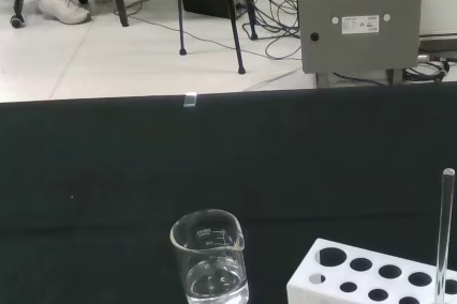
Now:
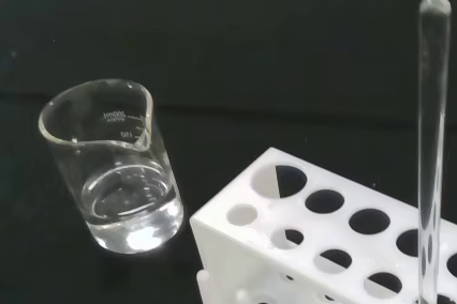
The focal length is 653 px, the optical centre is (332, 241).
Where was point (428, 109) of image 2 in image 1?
[445, 210]
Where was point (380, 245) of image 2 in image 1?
[400, 283]
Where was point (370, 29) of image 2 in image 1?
[330, 154]
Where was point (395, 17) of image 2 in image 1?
[345, 144]
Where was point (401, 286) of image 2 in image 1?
[419, 302]
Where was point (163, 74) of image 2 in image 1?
[196, 200]
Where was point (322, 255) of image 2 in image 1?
[370, 292]
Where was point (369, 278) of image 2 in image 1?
[400, 301]
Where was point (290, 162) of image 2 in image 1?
[332, 245]
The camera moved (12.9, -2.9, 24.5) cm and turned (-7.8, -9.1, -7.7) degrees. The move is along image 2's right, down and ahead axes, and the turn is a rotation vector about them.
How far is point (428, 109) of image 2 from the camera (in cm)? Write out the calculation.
Same point in image 1: (445, 210)
Lens distortion: small
With the camera's turn undone = (445, 210) rotated by (7.8, 9.1, 7.7) degrees = (568, 140)
Parallax in x = 568 - 428 = 140 px
Pixels from centre = 568 - 332 = 236 px
Depth = (focal length * move right - pixels from centre * move ahead) / parallax = (653 * 12.9 - 236 * 24.5) / 140 = (8423.7 - 5782) / 140 = 2641.7 / 140 = 18.9 cm
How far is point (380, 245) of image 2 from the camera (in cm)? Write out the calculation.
Same point in image 1: (400, 283)
Lens distortion: small
With the camera's turn undone = (400, 283) rotated by (7.8, 9.1, 7.7) degrees = (507, 210)
Parallax in x = 507 - 380 = 127 px
Pixels from centre = 507 - 332 = 175 px
Depth = (focal length * move right - pixels from centre * move ahead) / parallax = (653 * 12.9 - 175 * 24.5) / 127 = (8423.7 - 4287.5) / 127 = 4136.2 / 127 = 32.6 cm
